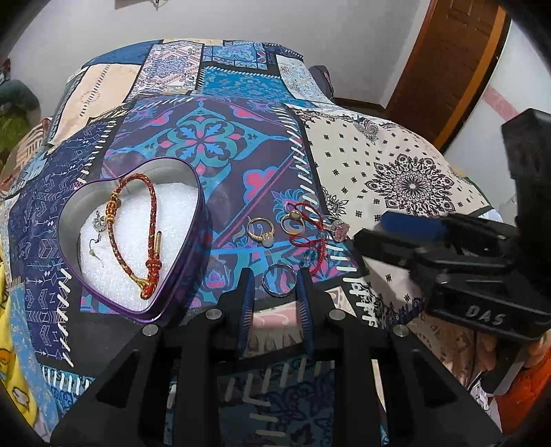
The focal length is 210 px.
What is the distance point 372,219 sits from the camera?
0.593 ft

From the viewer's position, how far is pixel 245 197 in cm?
16.2

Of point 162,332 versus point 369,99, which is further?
point 369,99

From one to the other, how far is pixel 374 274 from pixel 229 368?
0.399ft

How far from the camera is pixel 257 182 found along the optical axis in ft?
0.558

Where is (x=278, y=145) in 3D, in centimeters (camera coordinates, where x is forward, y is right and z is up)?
(18.8, 0.2, 7.1)

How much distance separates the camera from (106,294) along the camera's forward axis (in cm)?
6.9

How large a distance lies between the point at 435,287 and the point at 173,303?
4.74 inches

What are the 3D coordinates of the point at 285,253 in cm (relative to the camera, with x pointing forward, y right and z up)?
(14.5, 0.6, -2.2)

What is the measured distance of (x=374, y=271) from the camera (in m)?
0.150

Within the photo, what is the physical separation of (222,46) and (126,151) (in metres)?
0.573

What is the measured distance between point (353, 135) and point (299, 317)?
0.725 ft

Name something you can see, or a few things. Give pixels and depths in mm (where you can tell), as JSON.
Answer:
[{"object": "purple heart-shaped tin", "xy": [172, 303], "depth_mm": 89}, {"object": "pink-stone ring", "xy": [339, 227]}, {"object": "wooden door", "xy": [448, 62]}, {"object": "silver ring", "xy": [279, 279]}, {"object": "patchwork cloth", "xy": [220, 138], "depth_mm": 174}, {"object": "red cord", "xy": [304, 240]}]

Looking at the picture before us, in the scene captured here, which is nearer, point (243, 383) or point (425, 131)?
point (243, 383)

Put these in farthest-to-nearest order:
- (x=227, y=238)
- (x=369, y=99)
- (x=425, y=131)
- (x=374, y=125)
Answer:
1. (x=369, y=99)
2. (x=425, y=131)
3. (x=374, y=125)
4. (x=227, y=238)

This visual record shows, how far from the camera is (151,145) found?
0.508ft

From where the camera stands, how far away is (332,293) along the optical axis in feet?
0.425

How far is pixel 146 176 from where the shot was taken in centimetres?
11.0
